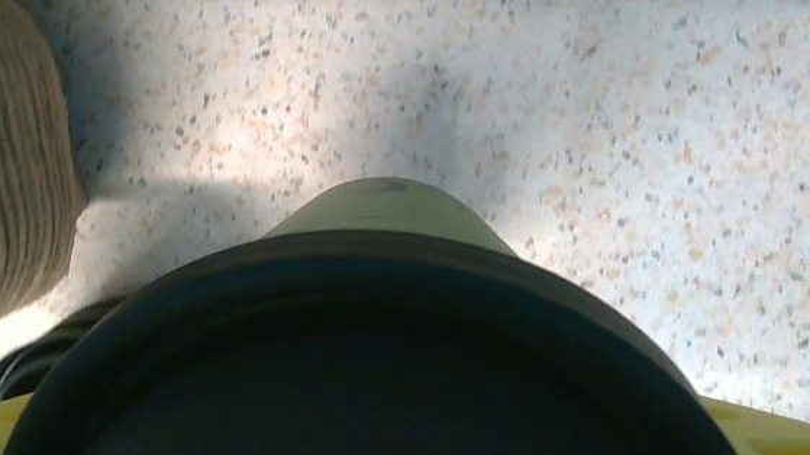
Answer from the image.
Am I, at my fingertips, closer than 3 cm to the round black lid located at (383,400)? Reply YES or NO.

NO

